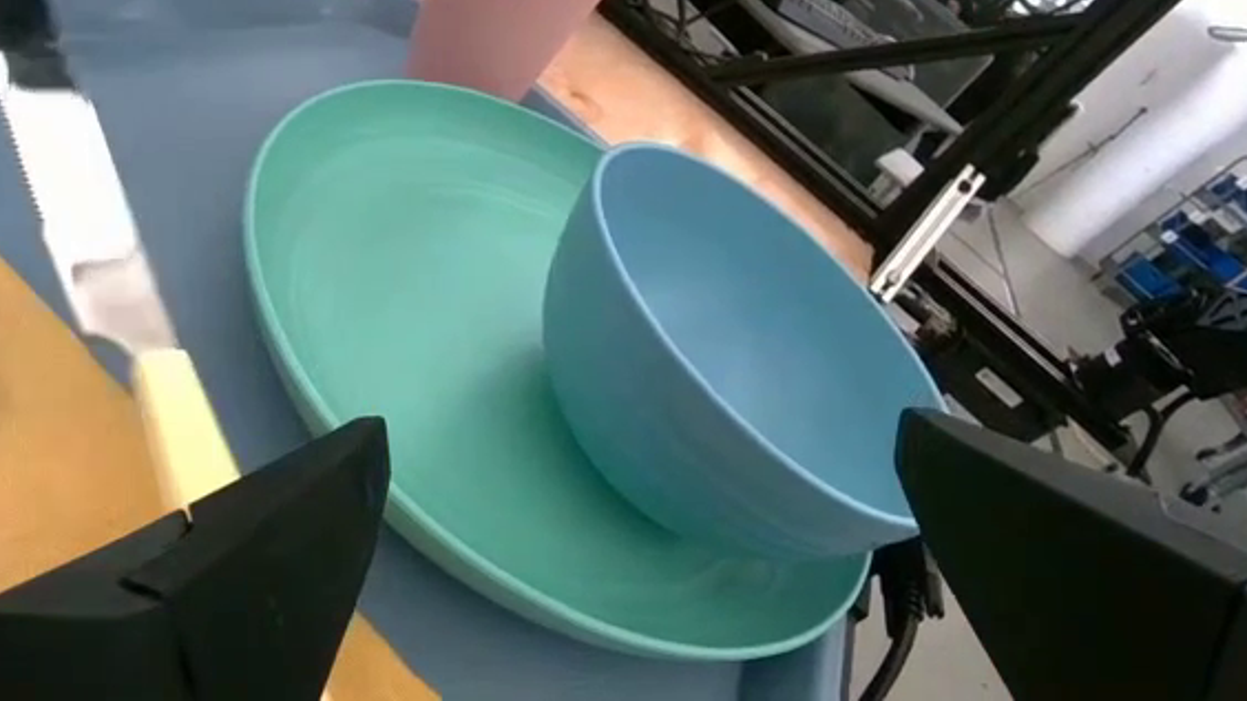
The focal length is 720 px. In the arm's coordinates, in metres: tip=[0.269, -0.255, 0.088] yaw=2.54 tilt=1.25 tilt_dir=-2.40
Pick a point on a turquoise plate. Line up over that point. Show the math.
Turquoise plate: at (392, 281)
Where the gripper would land: (385, 647)
Offset right in the picture ~ -0.017 m
Offset up in the picture ~ 0.130 m
Picture right, in the arm's axes = (cos(yaw), sin(yaw)) = (cos(2.54), sin(2.54)) = (-0.824, 0.566)
Picture up, in the arm's axes = (-sin(yaw), cos(yaw)) = (-0.566, -0.824)
Move = offset right * picture right + offset up * picture up = -0.017 * (-0.824, 0.566) + 0.130 * (-0.566, -0.824) = (-0.060, -0.117) m
New position = tip + move = (0.269, -0.255) + (-0.060, -0.117) = (0.209, -0.372) m
Length of the move = sqrt((-0.060)**2 + (-0.117)**2) = 0.131 m
Lined up to begin with (within 0.02 m)? 0.131 >= 0.02, so no
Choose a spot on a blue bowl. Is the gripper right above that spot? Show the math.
Blue bowl: at (743, 372)
Where the gripper would land: (385, 647)
Offset right in the picture ~ 0.122 m
Offset up in the picture ~ 0.132 m
Picture right, in the arm's axes = (cos(yaw), sin(yaw)) = (cos(2.54), sin(2.54)) = (-0.824, 0.566)
Picture up, in the arm's axes = (-sin(yaw), cos(yaw)) = (-0.566, -0.824)
Move = offset right * picture right + offset up * picture up = 0.122 * (-0.824, 0.566) + 0.132 * (-0.566, -0.824) = (-0.175, -0.040) m
New position = tip + move = (0.269, -0.255) + (-0.175, -0.040) = (0.094, -0.295) m
Length of the move = sqrt((-0.175)**2 + (-0.040)**2) = 0.180 m
Lined up (within 0.02 m)? 0.180 >= 0.02, so no
